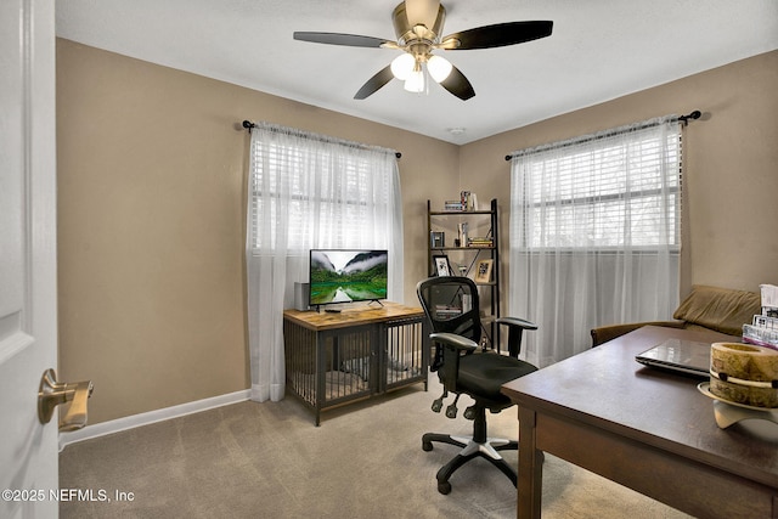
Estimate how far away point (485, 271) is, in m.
3.973
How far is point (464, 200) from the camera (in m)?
3.969
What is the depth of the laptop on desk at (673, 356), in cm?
128.4
